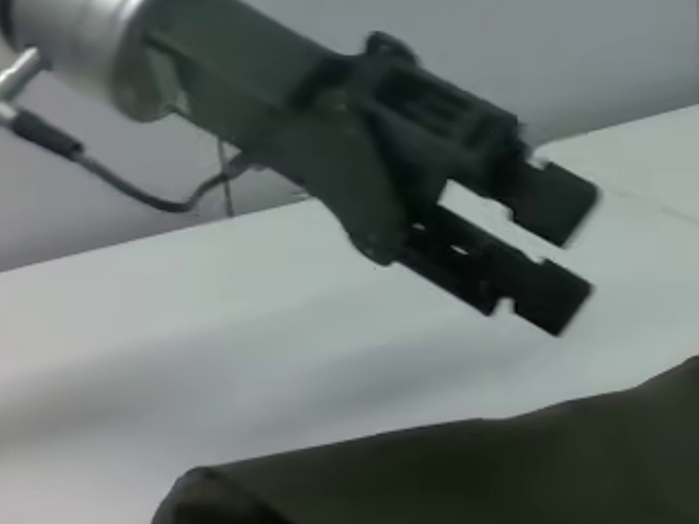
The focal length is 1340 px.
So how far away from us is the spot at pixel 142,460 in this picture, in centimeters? About 57.0 centimeters.
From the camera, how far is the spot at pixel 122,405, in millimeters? Its depth is about 624 millimeters.
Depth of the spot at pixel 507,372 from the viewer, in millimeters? I'd say 595 millimeters.
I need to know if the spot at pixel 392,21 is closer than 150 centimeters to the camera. Yes
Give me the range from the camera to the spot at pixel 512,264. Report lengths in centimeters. Roughly 49.5 centimeters.
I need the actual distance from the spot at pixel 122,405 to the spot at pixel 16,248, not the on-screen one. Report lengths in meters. Roughly 0.268 meters.
